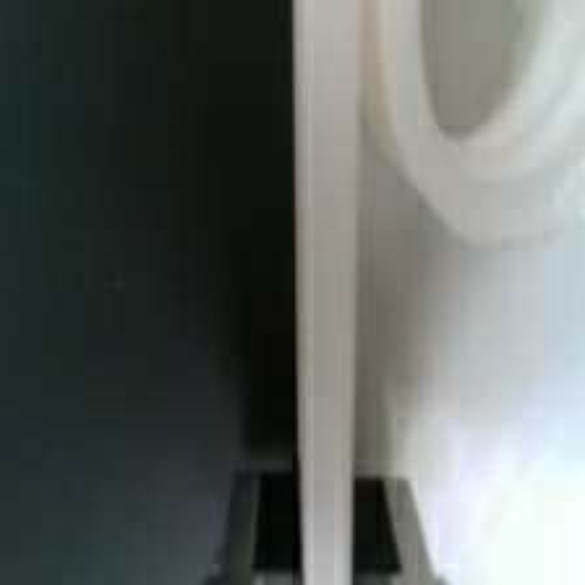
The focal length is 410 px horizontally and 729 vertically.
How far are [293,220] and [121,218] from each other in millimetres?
35

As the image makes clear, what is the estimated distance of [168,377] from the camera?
0.087 metres

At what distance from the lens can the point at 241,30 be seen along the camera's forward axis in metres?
0.076

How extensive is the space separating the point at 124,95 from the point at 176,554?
58 mm

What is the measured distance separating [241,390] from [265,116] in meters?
0.033

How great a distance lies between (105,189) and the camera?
8.0 cm

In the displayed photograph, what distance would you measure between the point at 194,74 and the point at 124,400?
0.042 metres

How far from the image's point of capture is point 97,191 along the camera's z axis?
80mm

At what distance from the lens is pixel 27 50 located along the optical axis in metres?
0.075

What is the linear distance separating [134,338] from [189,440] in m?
0.017

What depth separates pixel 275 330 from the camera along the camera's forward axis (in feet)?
0.282

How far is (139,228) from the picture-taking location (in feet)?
0.267

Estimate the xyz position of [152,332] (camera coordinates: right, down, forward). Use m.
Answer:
(-0.030, 0.005, 0.085)

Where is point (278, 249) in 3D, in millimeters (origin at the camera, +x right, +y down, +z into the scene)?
(-4, -4, 82)

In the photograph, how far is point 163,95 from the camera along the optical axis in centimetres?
7.7

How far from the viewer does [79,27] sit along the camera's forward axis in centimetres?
7.5

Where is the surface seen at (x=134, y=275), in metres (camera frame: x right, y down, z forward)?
(-0.033, -0.001, 0.083)

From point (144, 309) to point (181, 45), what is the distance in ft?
0.100
